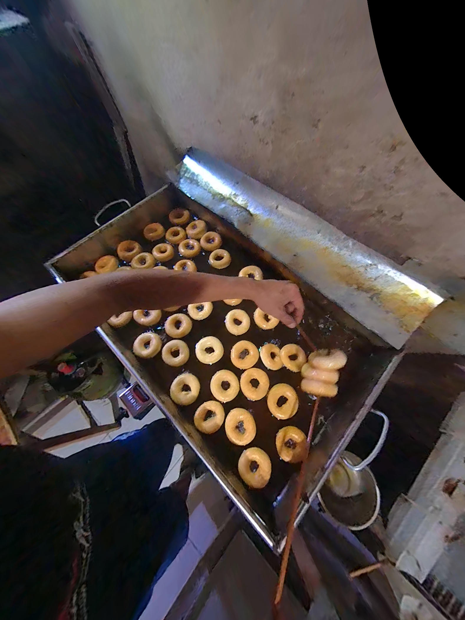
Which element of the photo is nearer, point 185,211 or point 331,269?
point 331,269

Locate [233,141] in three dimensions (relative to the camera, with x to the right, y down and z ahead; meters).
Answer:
(0.003, -0.438, 0.509)

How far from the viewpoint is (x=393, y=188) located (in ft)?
1.171

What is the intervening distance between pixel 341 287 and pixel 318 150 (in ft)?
0.988

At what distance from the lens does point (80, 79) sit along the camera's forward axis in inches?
15.22

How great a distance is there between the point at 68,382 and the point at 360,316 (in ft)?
3.816

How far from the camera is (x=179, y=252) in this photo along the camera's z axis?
0.662 m

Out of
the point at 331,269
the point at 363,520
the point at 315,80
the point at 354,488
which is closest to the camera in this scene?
the point at 315,80

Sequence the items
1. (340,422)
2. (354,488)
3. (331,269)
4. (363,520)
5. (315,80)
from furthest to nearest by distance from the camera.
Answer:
(354,488), (363,520), (331,269), (340,422), (315,80)

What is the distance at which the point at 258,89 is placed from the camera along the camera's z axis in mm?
380

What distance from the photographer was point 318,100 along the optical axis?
13.13 inches

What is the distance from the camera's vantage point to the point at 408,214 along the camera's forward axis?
1.208 feet

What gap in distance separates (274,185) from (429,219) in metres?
0.344

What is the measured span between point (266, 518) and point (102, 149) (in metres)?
1.090

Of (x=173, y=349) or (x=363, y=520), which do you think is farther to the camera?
(x=363, y=520)

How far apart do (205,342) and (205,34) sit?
0.646 m

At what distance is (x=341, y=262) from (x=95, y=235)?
0.722 meters

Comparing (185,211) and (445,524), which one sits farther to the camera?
(185,211)

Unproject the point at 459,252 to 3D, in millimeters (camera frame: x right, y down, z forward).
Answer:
(418, -106, 361)

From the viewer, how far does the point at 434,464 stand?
0.420 meters

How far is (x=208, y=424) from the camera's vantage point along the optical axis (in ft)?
1.514

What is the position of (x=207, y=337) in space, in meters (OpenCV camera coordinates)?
(-0.069, 0.078, 0.545)

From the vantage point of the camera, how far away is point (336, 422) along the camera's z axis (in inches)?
17.83
